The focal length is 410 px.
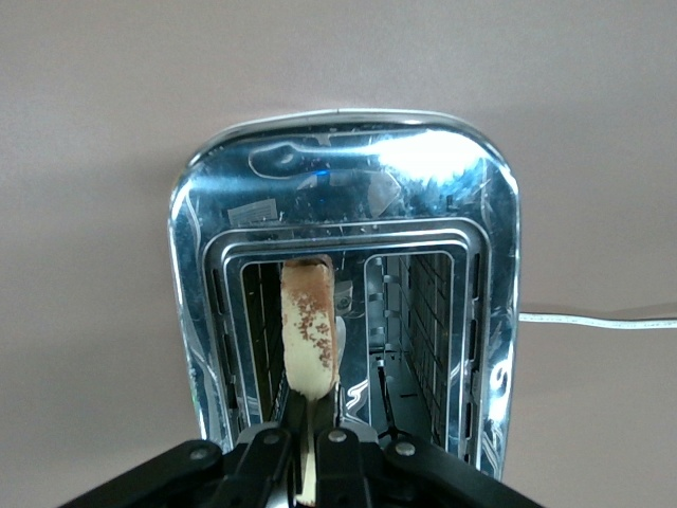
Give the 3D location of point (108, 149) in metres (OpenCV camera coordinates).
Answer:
(-0.187, -0.085, 0.327)

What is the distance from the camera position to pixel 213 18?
11.79 inches

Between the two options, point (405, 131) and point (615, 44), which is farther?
point (615, 44)

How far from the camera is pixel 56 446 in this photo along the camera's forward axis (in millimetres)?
414

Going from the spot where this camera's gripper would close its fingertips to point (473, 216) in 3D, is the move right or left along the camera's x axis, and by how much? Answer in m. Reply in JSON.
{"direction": "right", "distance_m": 0.064}

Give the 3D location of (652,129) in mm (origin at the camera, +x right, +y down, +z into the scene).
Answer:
(253, -102, 330)

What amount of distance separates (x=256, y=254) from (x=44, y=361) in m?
0.343

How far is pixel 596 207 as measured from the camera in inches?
13.72

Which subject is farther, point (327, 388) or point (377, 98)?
point (377, 98)

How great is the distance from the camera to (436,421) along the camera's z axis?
0.240m

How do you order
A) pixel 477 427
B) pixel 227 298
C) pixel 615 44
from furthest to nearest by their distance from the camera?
pixel 615 44 > pixel 477 427 > pixel 227 298

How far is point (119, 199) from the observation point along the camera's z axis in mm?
339

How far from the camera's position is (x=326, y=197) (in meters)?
0.159

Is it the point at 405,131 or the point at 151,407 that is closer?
the point at 405,131

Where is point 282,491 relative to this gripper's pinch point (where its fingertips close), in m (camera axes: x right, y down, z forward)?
(-0.004, 0.001, -0.059)

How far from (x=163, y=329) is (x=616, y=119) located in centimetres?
42.8

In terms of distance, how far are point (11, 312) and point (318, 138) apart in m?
0.372

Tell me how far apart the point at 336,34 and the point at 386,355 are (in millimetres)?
259

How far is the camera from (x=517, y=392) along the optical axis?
40.5 centimetres

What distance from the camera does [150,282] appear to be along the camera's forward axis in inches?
14.24

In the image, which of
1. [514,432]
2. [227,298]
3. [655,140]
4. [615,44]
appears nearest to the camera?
[227,298]

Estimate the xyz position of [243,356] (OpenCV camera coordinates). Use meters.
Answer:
(-0.044, 0.045, 0.184)

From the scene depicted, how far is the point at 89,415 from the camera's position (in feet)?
1.324

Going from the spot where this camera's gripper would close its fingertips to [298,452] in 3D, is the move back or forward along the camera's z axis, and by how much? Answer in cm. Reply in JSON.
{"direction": "back", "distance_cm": 3.8}

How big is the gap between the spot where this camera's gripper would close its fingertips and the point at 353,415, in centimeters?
5.2

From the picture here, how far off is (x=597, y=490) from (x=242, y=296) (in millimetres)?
489

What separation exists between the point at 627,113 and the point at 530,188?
0.306 ft
